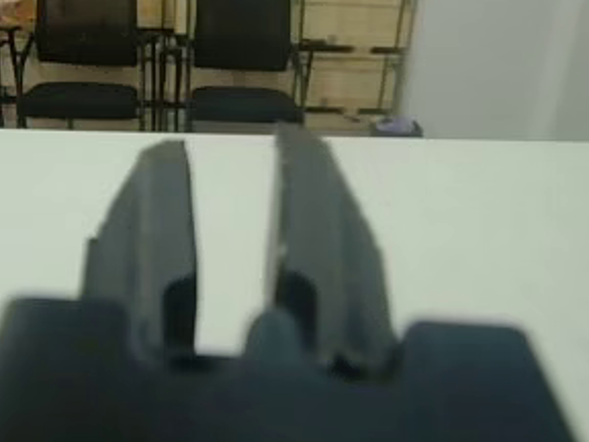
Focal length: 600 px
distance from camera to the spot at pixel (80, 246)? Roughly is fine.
Looking through the camera, the spot at pixel (80, 246) is about 14 in away.
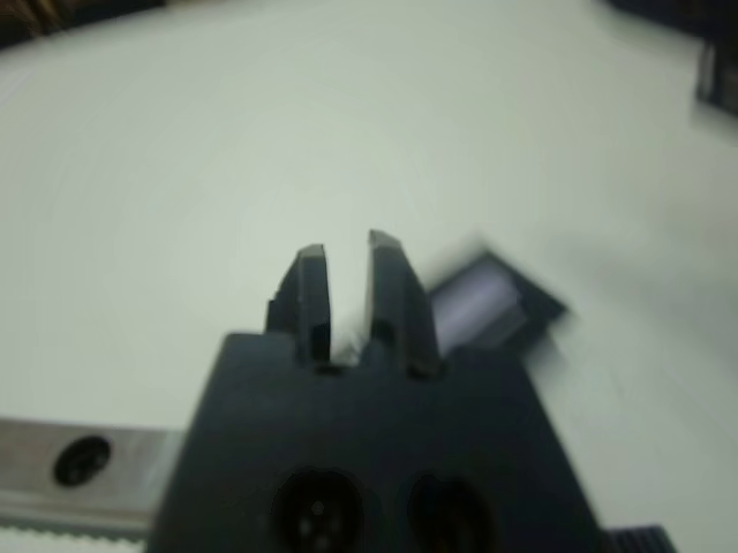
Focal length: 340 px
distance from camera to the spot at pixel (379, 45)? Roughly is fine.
Looking through the camera, the spot at pixel (379, 45) is about 16 in away.
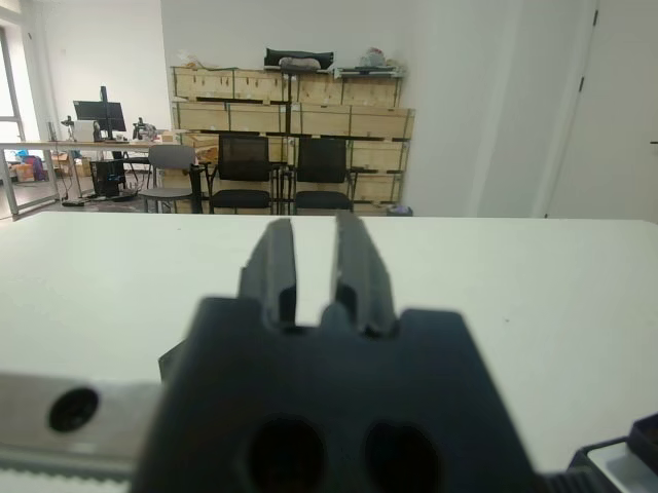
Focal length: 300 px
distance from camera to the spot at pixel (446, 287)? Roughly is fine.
Looking through the camera, the spot at pixel (446, 287) is about 14 in away.
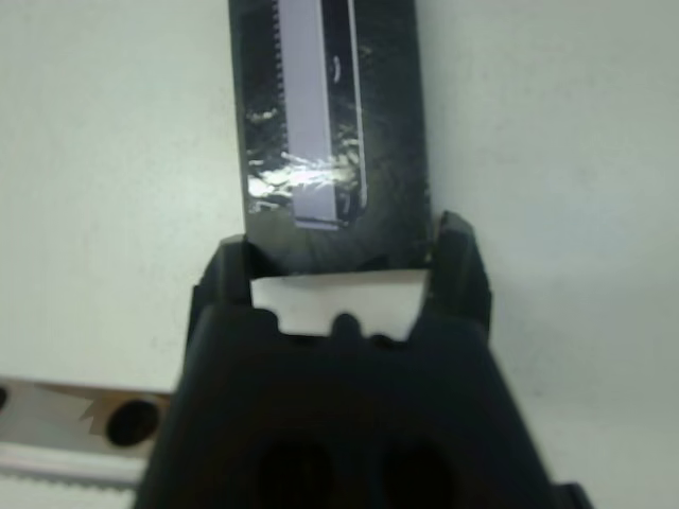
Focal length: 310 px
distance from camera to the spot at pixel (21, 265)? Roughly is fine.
Looking through the camera, the spot at pixel (21, 265) is about 6 in away.
